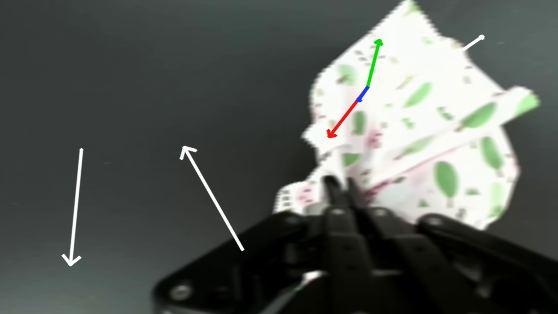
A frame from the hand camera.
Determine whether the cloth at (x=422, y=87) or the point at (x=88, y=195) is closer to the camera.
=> cloth at (x=422, y=87)
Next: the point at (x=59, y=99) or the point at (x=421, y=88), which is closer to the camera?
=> point at (x=421, y=88)
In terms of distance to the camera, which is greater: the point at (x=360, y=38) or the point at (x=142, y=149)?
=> point at (x=142, y=149)
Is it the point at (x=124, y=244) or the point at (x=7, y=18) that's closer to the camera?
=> point at (x=7, y=18)
